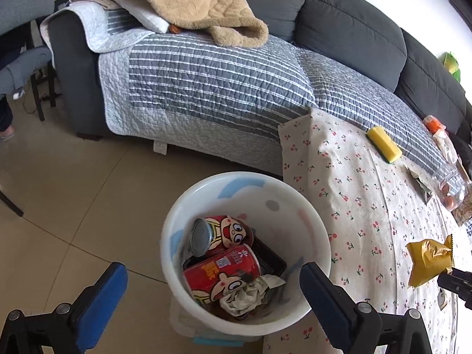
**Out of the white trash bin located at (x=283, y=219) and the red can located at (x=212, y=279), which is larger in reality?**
the white trash bin

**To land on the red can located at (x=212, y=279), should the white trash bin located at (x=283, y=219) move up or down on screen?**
down

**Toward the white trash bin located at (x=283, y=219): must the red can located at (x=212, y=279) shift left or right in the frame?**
right

